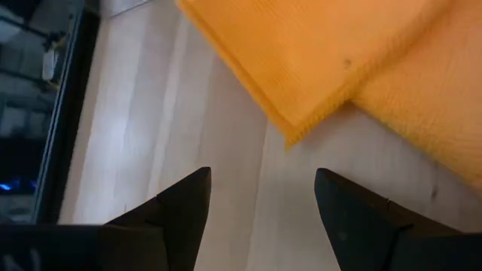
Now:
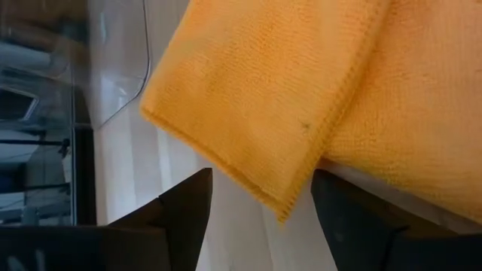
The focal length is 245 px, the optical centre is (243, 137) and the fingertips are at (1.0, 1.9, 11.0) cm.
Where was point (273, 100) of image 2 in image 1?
[323, 27]
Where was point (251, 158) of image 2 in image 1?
[277, 82]
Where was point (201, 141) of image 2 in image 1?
[231, 49]
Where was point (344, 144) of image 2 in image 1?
[377, 93]
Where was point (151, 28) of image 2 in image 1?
out of view
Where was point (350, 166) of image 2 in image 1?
[371, 115]
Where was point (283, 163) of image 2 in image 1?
[309, 93]
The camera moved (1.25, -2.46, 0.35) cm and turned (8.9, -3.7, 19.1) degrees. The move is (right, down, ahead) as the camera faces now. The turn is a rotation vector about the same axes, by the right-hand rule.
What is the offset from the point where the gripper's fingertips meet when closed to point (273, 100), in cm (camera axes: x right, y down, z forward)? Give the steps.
Same point in image 1: (323, 27)
Lens distortion: small
With the camera's turn undone = (323, 27) rotated by (-8.9, 3.7, -19.1) degrees = (302, 47)
Disparity in y = 47 - 100 = -53 px
Pixels from centre = 47 - 137 = -90 px
Depth = (focal length * move down - pixels from centre * move ahead) / disparity = (245 * (-2.46) - (-90) * 0.35) / (-53) = (-602.7 - (-31.5)) / (-53) = -571.2 / (-53) = 10.8 cm
Right of the camera = (x - centre x) * depth / focal length = (273 - 243) * 10.8 / 245 = 1.3 cm
Down from the camera = (y - centre y) * depth / focal length = (100 - 137) * 10.8 / 245 = -1.6 cm
From the fingertips = (right, down, depth) - fingertips = (1.3, -1.6, 10.8) - (1.0, 1.9, 11.0) = (0.3, -3.5, -0.2) cm
If I closed now, would that point be between the fingertips? no
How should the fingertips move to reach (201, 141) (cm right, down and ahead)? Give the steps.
Same point in image 1: (231, 49)
Lens distortion: small
With the camera's turn undone = (231, 49) rotated by (-8.9, 3.7, -19.1) degrees = (226, 95)
Disparity in y = 95 - 141 = -46 px
Pixels from centre = 95 - 137 = -42 px
Depth = (focal length * move down - pixels from centre * move ahead) / disparity = (245 * (-2.46) - (-42) * 0.35) / (-46) = (-602.7 - (-14.7)) / (-46) = -588 / (-46) = 12.8 cm
Right of the camera = (x - centre x) * depth / focal length = (201 - 243) * 12.8 / 245 = -2.2 cm
Down from the camera = (y - centre y) * depth / focal length = (141 - 137) * 12.8 / 245 = 0.2 cm
From the fingertips = (right, down, depth) - fingertips = (-2.2, 0.2, 12.8) - (1.0, 1.9, 11.0) = (-3.2, -1.7, 1.8) cm
If I closed now, would that point be between the fingertips? no
